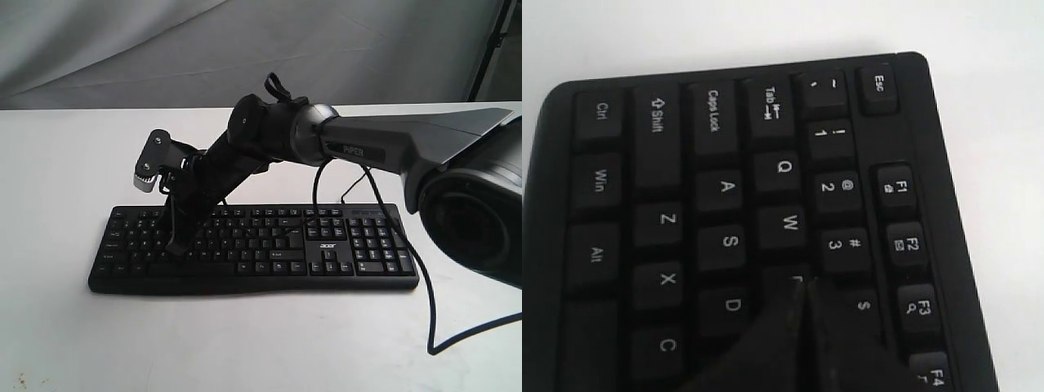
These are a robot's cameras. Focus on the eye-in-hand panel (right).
end effector tip to the keyboard at (726, 188) distance: 54mm.
